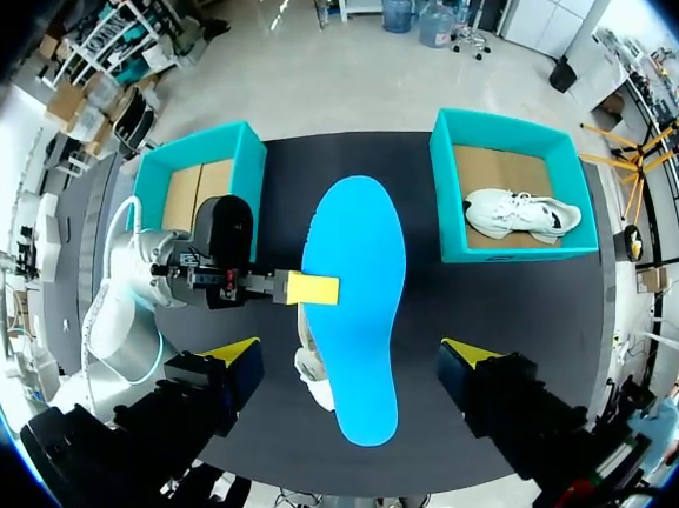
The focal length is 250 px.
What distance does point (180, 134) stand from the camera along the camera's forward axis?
1.647 metres

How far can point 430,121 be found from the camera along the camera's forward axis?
4.516ft

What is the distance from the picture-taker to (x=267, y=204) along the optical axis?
568 millimetres

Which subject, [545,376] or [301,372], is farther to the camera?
[545,376]

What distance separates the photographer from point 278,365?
1.683 feet

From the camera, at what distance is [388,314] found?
191 millimetres

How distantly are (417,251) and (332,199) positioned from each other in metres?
0.339

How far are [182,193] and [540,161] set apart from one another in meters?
1.032

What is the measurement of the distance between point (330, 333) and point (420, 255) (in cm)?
35.8

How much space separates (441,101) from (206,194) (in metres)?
1.613

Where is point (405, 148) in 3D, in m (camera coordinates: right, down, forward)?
(0.156, -0.254, 0.543)

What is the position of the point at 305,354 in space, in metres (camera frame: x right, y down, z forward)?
(-0.058, 0.167, 0.386)

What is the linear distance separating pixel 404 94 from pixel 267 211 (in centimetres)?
146.8

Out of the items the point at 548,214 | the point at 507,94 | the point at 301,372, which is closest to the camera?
the point at 301,372

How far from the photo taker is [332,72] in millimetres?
1537

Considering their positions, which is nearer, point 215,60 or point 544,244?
point 544,244

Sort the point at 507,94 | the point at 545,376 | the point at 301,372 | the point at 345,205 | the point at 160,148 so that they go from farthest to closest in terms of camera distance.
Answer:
the point at 507,94 → the point at 160,148 → the point at 545,376 → the point at 301,372 → the point at 345,205

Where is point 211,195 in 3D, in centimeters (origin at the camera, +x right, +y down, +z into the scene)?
(-34.8, -15.6, 59.3)

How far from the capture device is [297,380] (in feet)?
1.649

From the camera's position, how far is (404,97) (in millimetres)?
1427

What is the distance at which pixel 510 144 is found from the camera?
464 millimetres

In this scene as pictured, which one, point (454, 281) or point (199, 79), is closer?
point (454, 281)

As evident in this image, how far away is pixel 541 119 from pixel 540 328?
6.202 ft
